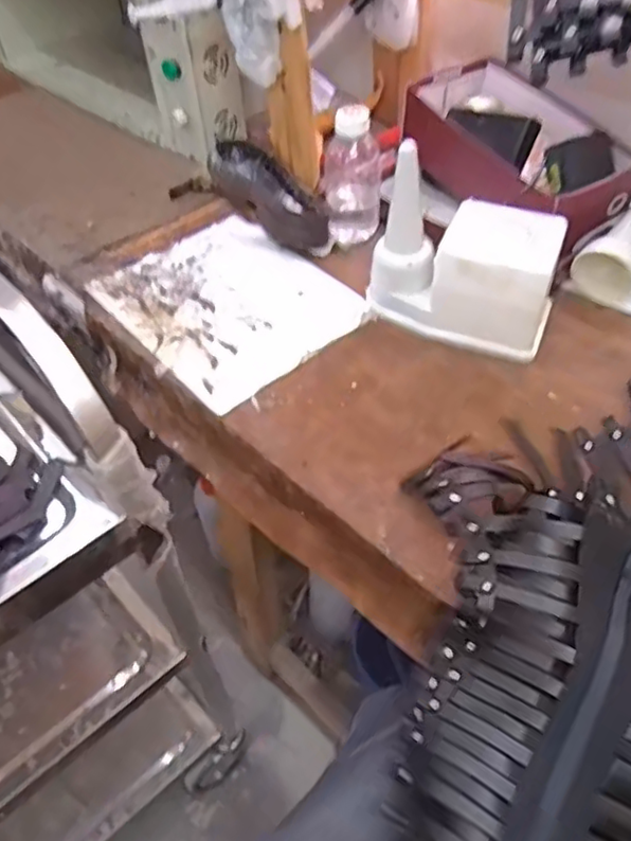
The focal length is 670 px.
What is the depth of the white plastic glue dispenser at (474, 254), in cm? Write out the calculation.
Edges: (372, 251), (552, 301)
Physical size across the line of sight ≈ 19.9 cm
Size in pixels = √((552 − 372)² + (301 − 251)²) = 187 px
Depth = focal length × physical size ÷ size in pixels = 670 × 19.9 ÷ 187 = 71.3 cm
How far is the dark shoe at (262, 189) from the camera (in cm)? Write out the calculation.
Edges: (214, 148), (326, 244)
Physical size across the line of sight ≈ 20.4 cm
Size in pixels = √((326 − 214)² + (244 − 148)²) = 148 px
Depth = focal length × physical size ÷ size in pixels = 670 × 20.4 ÷ 148 = 92.4 cm
